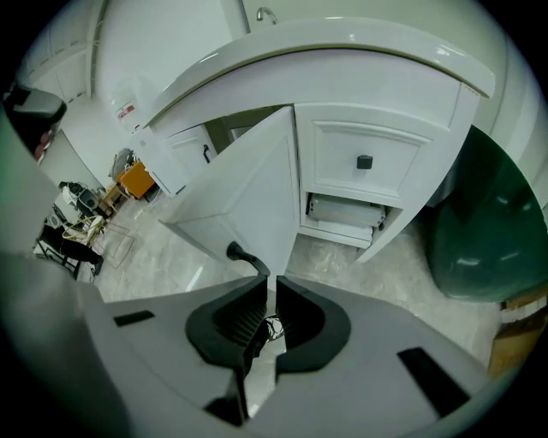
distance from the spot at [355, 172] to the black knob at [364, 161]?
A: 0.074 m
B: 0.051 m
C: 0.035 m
C: 0.035 m
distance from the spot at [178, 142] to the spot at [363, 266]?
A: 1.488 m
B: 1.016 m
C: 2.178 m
B: 1.016 m
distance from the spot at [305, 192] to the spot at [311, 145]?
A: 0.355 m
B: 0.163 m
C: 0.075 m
B: 0.163 m
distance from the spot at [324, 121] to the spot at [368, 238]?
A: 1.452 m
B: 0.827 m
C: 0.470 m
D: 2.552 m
C: 0.470 m
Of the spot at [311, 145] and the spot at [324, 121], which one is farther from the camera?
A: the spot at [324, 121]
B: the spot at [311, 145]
B: the spot at [311, 145]
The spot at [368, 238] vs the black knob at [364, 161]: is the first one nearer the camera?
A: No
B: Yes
A: No
